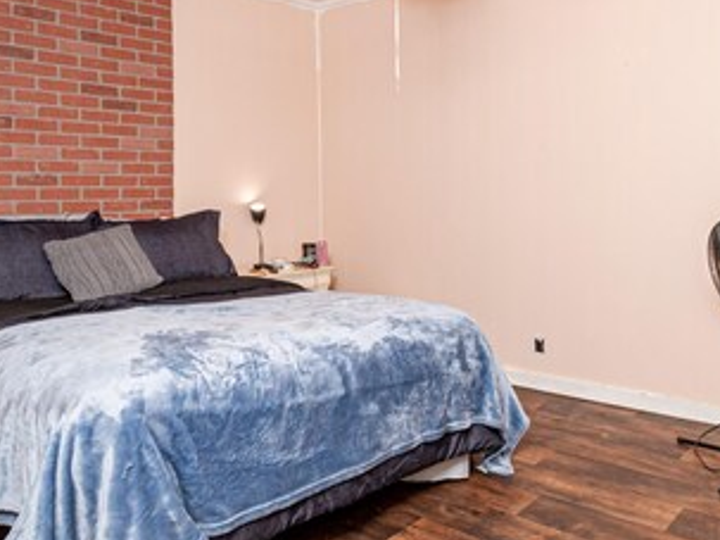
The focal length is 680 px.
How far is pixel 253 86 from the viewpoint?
178 inches

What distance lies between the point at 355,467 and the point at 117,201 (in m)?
2.32

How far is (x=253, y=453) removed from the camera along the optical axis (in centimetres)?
206

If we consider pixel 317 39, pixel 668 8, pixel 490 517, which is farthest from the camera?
pixel 317 39

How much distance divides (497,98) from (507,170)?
0.43 meters

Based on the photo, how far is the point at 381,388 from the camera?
2.38 m

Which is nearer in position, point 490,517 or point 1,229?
point 490,517

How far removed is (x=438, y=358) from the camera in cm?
256

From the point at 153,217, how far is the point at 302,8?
6.03 ft

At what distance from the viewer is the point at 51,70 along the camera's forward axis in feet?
11.9

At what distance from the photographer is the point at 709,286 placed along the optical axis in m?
3.17

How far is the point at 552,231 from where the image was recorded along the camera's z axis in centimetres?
376

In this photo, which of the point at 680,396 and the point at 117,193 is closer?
the point at 680,396

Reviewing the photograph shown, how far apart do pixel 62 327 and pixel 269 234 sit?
7.55ft

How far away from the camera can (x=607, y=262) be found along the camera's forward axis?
140 inches

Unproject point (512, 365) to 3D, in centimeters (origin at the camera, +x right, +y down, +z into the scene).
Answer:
(92, 55, 406)

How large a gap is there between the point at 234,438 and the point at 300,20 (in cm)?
351

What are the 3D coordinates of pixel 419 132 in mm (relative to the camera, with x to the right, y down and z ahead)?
(398, -900, 4340)

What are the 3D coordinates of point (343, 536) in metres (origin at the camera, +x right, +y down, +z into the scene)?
(-0.04, 0.87, 2.40)

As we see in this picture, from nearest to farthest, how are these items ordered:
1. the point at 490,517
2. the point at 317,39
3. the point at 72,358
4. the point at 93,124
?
the point at 72,358
the point at 490,517
the point at 93,124
the point at 317,39

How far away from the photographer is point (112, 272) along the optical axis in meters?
3.21

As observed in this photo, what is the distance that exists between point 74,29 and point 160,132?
2.28 feet
